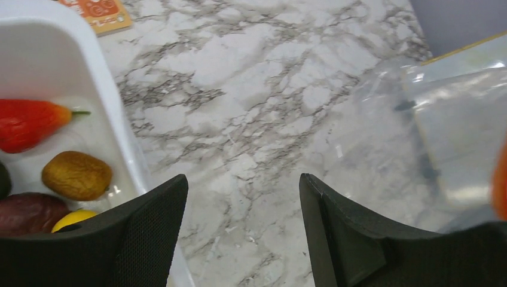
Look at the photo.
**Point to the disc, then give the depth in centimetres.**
not found

